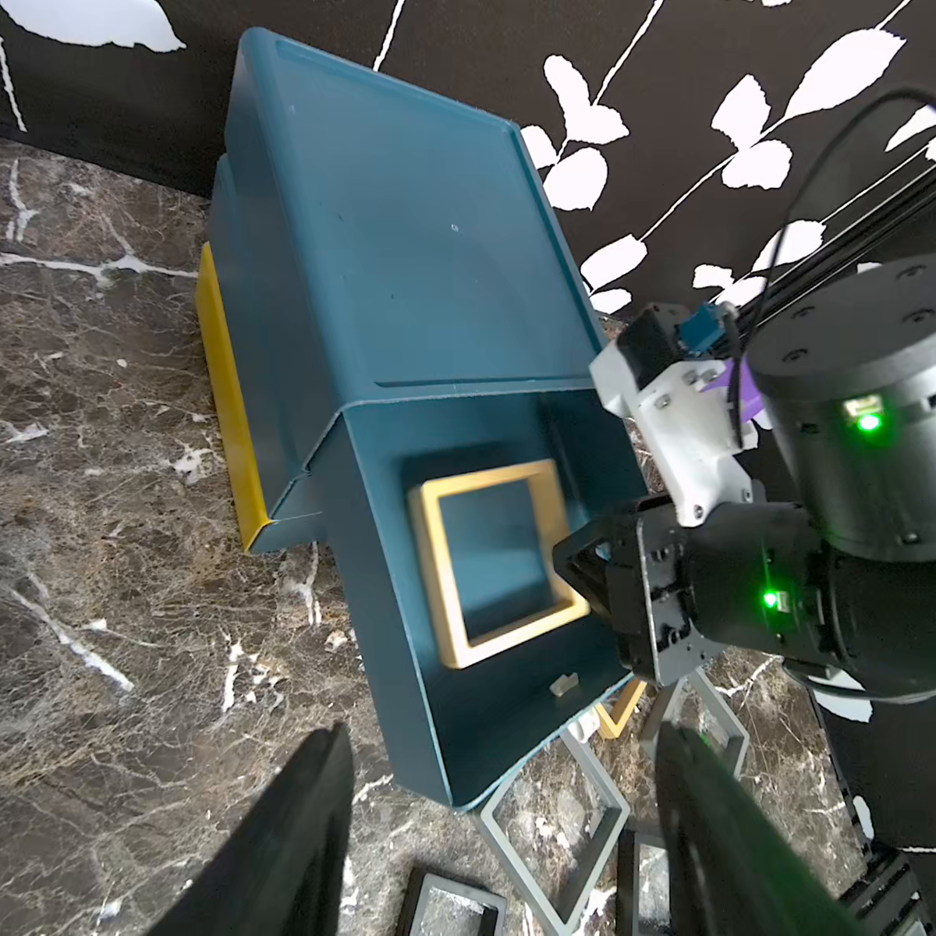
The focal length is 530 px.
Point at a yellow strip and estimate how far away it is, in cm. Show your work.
Position in the image: (208, 290)
Opposite edges: (201, 254), (257, 535)
Size in pixels = √((257 − 201)² + (535 − 254)²) = 287 px
Physical size ≈ 19.5 cm
Depth = focal length × physical size / size in pixels = 530 × 19.5 / 287 = 36.0 cm
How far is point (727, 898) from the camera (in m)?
0.068
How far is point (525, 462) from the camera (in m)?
0.347
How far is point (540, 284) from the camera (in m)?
0.322
